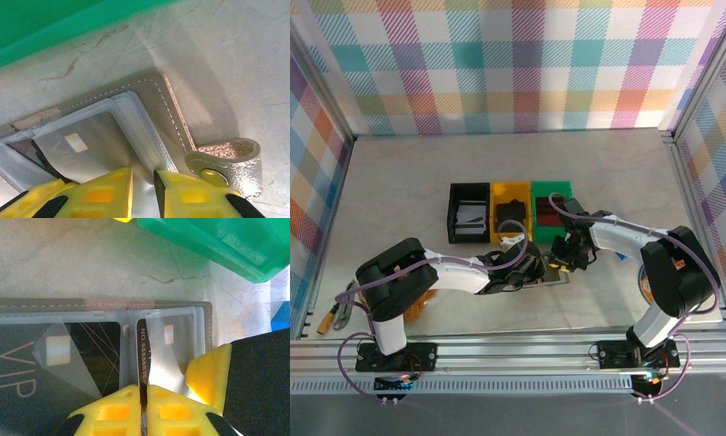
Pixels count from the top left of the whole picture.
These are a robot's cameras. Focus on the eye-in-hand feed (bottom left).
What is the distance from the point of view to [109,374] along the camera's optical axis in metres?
0.08

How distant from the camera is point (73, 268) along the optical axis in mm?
78

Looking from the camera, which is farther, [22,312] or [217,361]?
[217,361]

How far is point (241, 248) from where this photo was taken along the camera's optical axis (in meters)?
0.10

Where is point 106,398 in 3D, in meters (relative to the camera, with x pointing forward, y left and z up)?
(0.074, 0.015, -0.030)

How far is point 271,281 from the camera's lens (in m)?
0.23

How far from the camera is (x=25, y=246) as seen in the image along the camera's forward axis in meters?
0.07

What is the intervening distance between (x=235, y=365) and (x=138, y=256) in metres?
0.07

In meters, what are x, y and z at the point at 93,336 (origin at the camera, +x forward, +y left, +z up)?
(0.075, 0.021, -0.004)

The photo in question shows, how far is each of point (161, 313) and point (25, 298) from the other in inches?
2.76

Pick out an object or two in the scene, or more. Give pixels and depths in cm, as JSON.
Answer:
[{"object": "green bin", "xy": [217, 241], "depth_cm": 8.3}, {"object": "bench", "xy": [90, 259], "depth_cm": 8.2}, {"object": "dark credit card", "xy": [141, 347], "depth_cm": 8.7}]

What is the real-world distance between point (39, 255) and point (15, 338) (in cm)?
3.4

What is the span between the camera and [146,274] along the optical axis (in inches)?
4.04

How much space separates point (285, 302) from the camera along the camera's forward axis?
0.860 ft

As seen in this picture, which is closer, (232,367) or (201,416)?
(201,416)

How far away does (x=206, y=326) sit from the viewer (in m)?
0.14

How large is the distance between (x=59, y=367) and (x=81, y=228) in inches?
2.39
